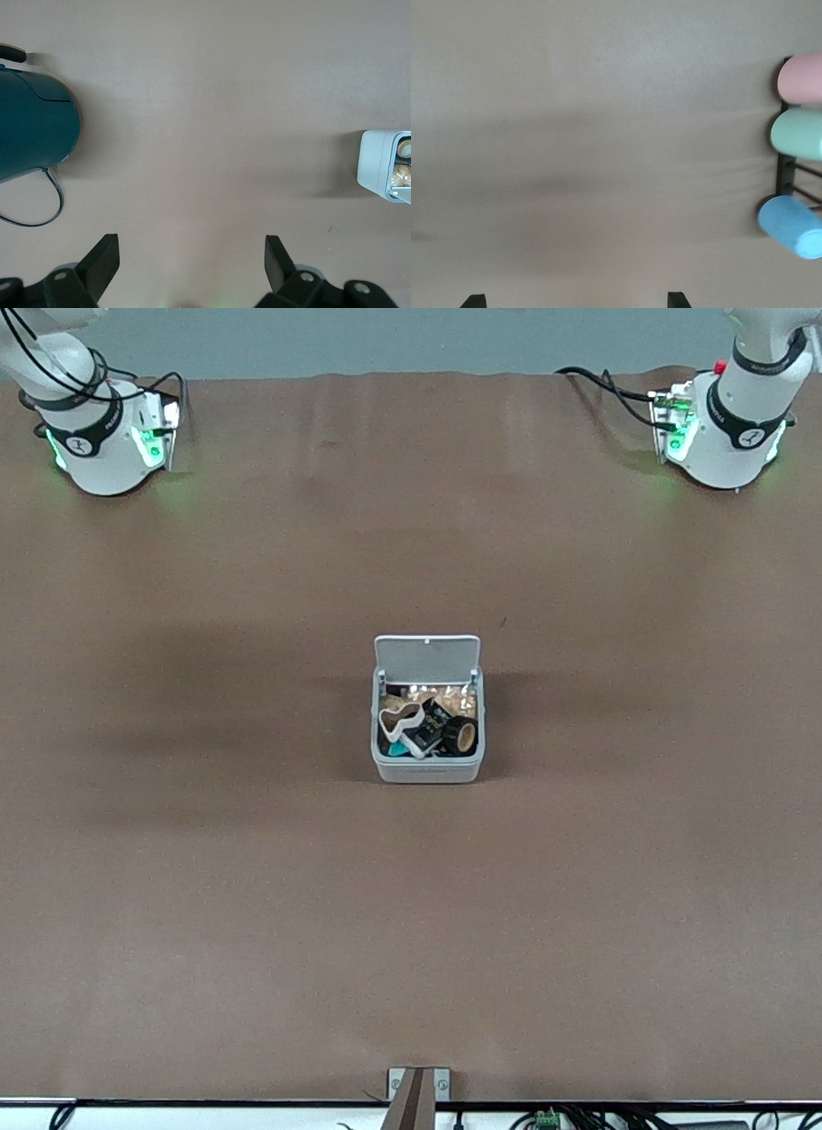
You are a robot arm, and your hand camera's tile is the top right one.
How far must the jaws travel forward to reach the level of the blue cylinder at [796, 227]?
[1] 19.3 cm
[2] 44.7 cm
[3] 29.4 cm
Answer: 3
How far is the blue cylinder at [796, 227] displaced sideways from the gripper fingers?
[1] left 31.7 cm
[2] right 31.7 cm
Answer: 2
